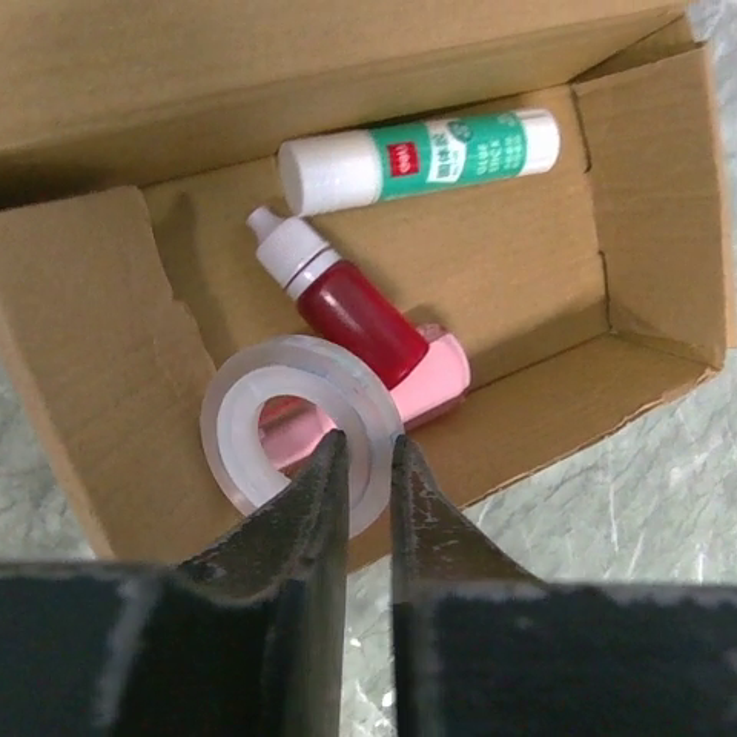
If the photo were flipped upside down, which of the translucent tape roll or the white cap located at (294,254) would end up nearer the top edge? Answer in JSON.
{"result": "the translucent tape roll"}
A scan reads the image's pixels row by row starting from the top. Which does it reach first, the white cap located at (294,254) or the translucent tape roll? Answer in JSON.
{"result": "the white cap"}
